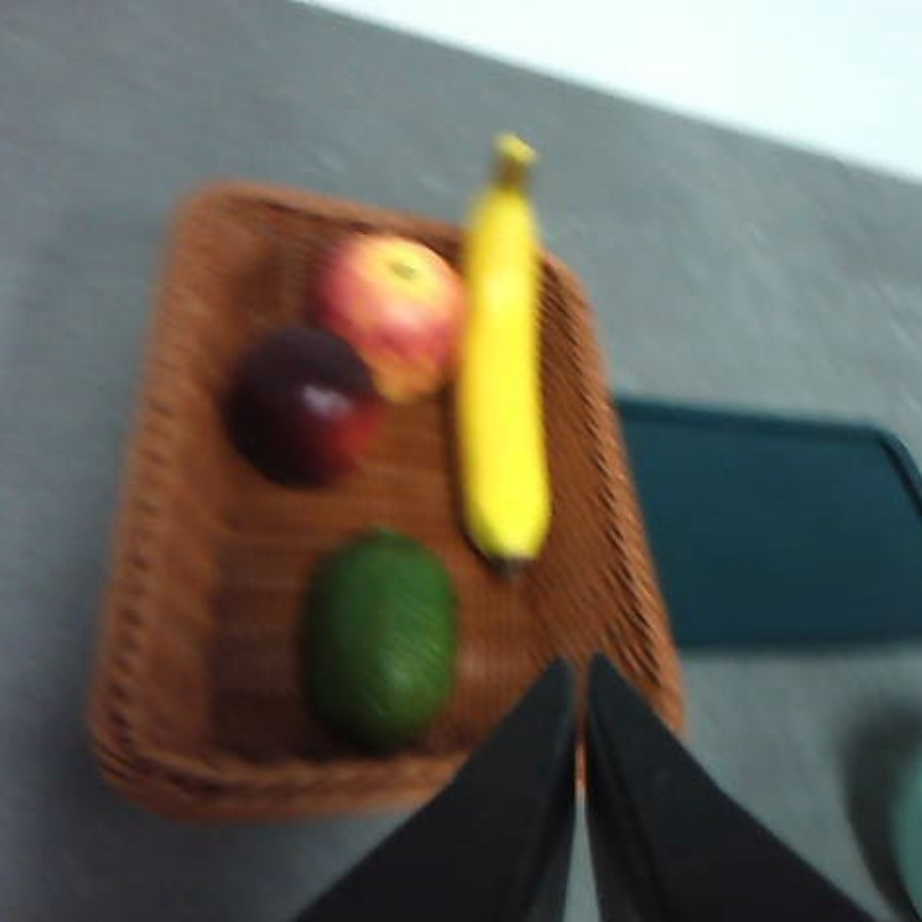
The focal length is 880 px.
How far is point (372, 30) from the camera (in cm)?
67.4
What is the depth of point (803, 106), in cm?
82.1
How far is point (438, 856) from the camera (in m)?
0.08
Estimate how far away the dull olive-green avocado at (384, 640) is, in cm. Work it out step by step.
Actual span ~ 5.5 cm
Edge pixels: (301, 640), (458, 640)
Span in pixels = 458 - 301 = 157 px
Depth = focal length * actual span / span in pixels = 880 * 5.5 / 157 = 30.8 cm
